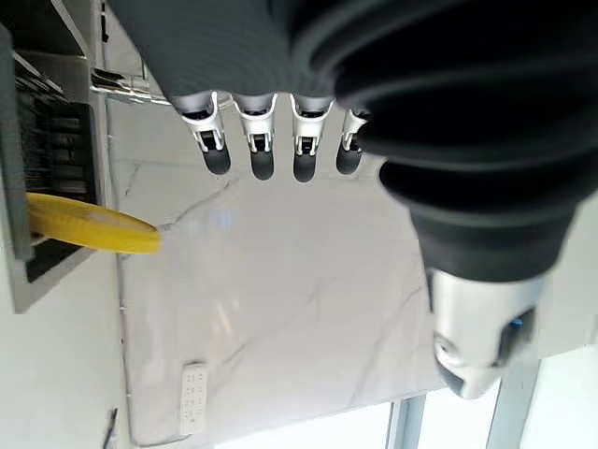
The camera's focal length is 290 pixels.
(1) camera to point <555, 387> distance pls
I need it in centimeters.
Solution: I'd say 177.7 centimeters.
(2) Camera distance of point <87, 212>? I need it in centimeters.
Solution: Depth: 42.4 centimeters.
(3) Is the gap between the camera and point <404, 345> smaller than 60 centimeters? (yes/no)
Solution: no
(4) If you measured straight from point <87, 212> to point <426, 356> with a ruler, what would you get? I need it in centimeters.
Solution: 123.2 centimeters
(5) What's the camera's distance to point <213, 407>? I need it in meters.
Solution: It's about 0.875 meters away.
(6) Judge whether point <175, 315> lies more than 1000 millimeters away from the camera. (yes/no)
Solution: no
